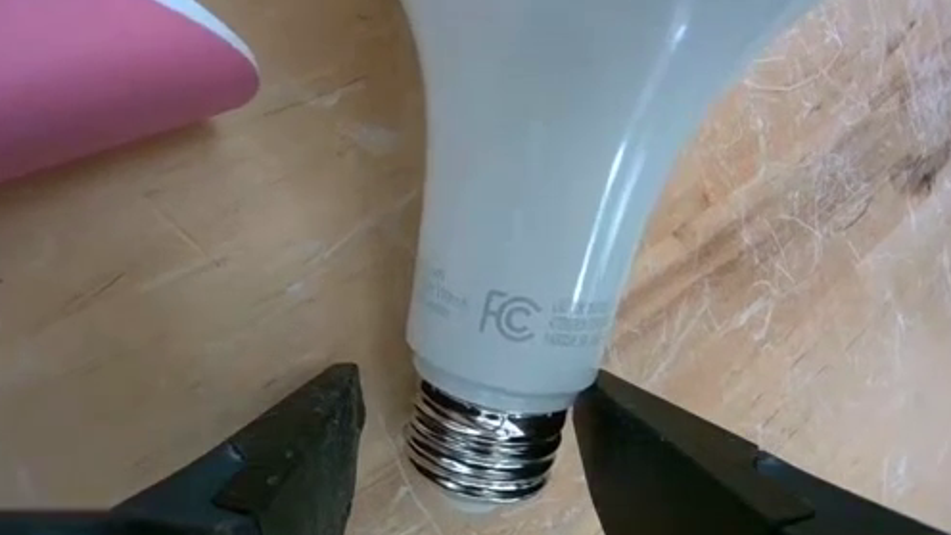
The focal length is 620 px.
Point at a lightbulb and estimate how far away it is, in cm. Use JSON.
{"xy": [587, 31], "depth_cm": 8.0}
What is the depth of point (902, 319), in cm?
19.4
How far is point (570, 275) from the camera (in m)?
0.090
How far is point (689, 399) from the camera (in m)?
0.148
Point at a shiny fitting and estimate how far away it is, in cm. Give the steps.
Location: (482, 451)
Endpoints: (408, 432), (552, 462)
Size in the image = √((552 - 408)² + (462 - 432)²) = 147 px
Physical size ≈ 2.5 cm
Distance from the camera = focal length · physical size / size in the image = 620 · 2.5 / 147 = 10.5 cm
